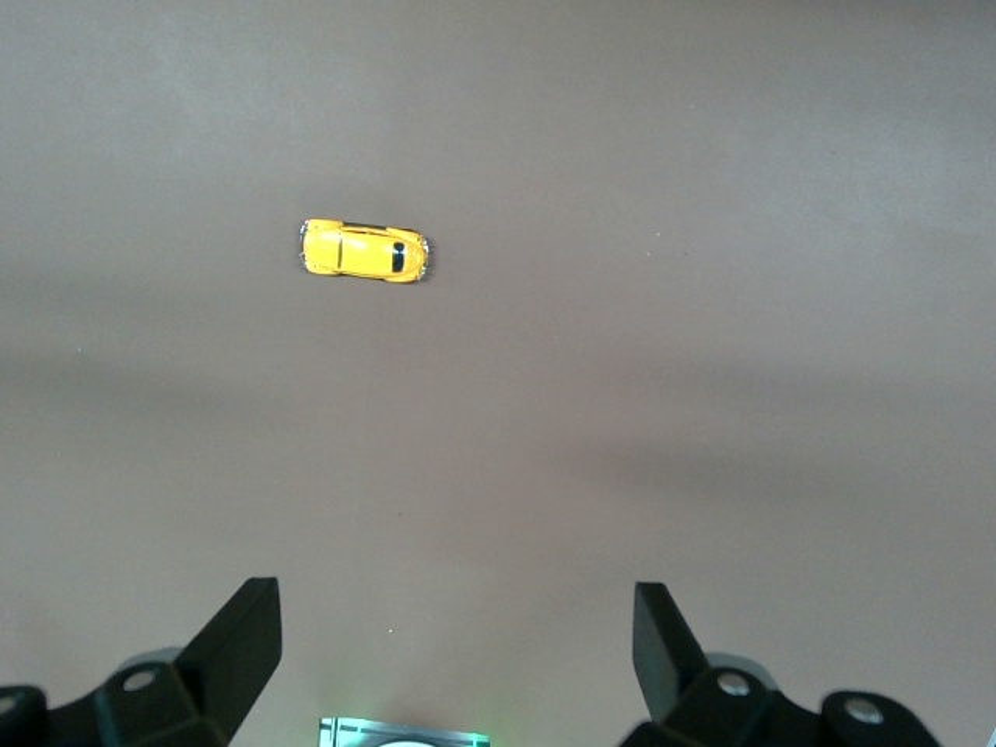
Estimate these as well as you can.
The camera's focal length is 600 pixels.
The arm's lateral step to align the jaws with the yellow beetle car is 13cm to the left.
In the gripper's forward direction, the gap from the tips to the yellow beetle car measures 37cm.
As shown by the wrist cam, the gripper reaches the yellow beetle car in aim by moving up.
